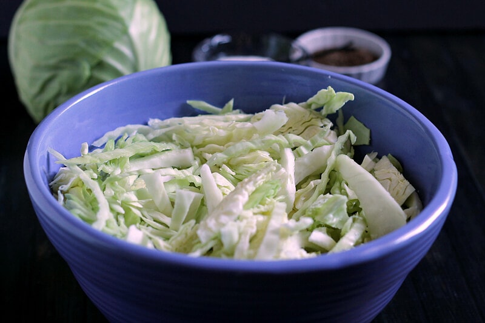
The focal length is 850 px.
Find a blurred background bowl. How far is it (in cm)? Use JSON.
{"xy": [248, 47], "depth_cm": 89.6}
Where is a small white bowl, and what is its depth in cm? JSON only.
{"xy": [342, 40], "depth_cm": 90.8}
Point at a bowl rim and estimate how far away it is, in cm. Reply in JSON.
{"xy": [251, 266], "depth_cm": 39.3}
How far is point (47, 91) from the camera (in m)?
0.734
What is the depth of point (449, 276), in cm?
57.0
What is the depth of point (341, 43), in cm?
90.8
